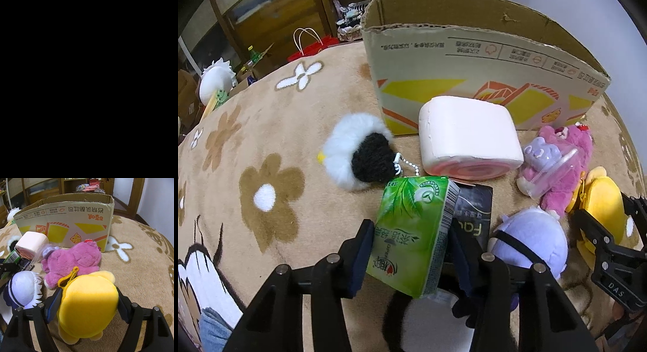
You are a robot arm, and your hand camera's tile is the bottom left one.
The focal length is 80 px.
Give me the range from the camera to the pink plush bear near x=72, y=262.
About 12.9 cm.

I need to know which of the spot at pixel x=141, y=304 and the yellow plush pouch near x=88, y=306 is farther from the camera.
The spot at pixel x=141, y=304.

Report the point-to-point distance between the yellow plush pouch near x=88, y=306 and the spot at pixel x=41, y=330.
About 5.5 cm.

